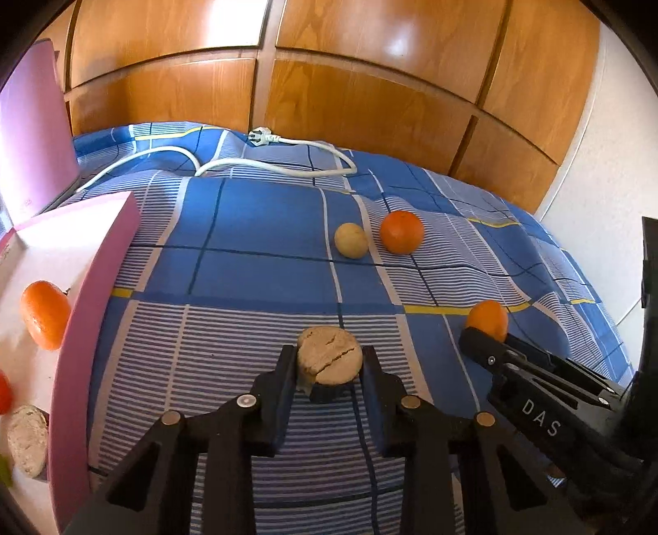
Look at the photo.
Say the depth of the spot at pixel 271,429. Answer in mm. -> 67
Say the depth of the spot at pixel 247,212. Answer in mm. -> 200
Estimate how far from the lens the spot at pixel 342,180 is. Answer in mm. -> 283
